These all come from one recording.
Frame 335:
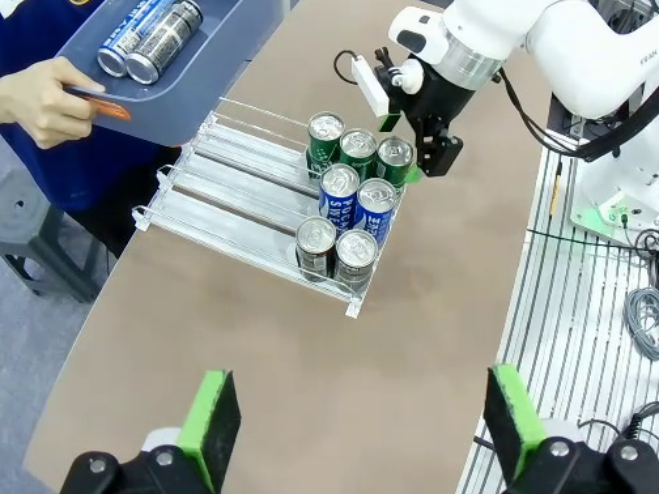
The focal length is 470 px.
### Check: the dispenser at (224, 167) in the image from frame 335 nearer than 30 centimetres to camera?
Nope

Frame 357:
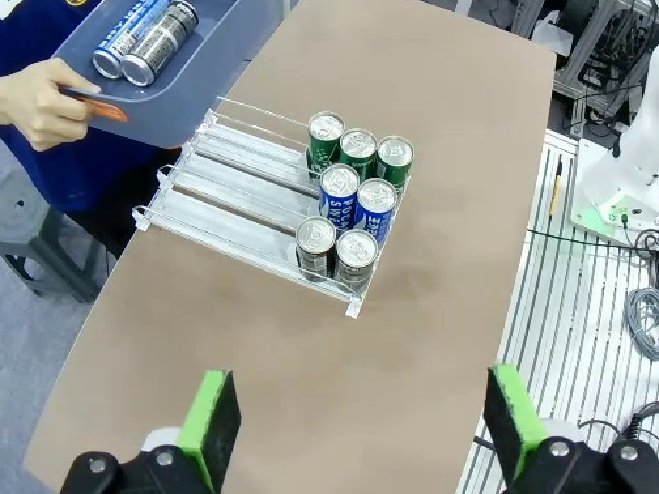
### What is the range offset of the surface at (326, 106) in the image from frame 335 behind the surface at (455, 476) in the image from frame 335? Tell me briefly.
By about 24.8 centimetres.

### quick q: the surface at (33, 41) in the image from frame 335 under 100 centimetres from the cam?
Yep

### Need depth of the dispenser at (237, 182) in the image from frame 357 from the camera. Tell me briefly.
It's roughly 75.7 centimetres from the lens.

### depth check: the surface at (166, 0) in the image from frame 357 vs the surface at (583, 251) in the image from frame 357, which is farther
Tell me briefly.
Looks like the surface at (583, 251) in the image from frame 357.

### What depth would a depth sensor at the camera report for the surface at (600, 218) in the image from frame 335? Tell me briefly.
I'd estimate 90.2 centimetres.

